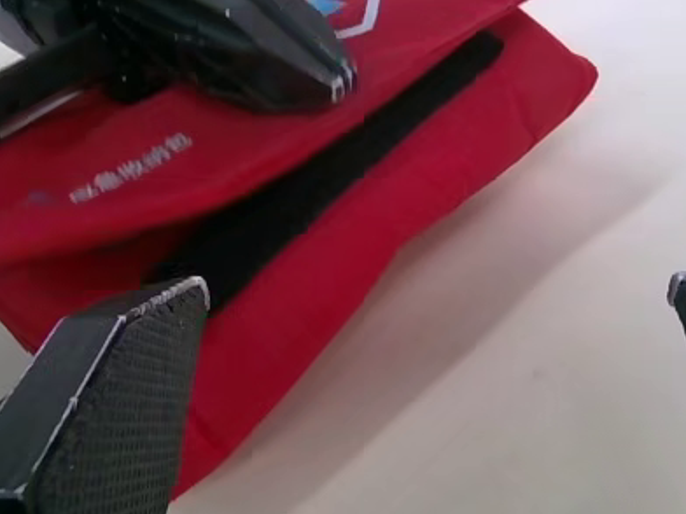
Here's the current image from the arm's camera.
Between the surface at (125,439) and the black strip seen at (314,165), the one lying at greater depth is the black strip seen at (314,165).
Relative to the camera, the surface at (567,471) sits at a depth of 5.8 in.
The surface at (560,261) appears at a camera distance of 7.9 in.
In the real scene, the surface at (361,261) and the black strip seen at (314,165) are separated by 1.1 in, point to point.
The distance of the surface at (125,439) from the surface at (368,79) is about 5.0 in.
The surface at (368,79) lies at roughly 6.9 in from the camera.
